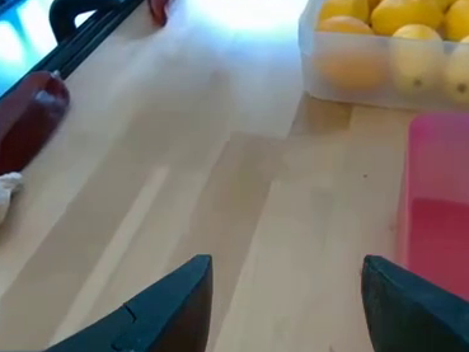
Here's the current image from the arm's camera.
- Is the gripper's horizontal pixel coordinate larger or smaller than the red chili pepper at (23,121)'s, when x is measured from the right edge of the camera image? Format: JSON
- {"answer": "smaller"}
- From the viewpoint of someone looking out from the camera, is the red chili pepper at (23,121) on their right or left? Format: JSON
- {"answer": "left"}
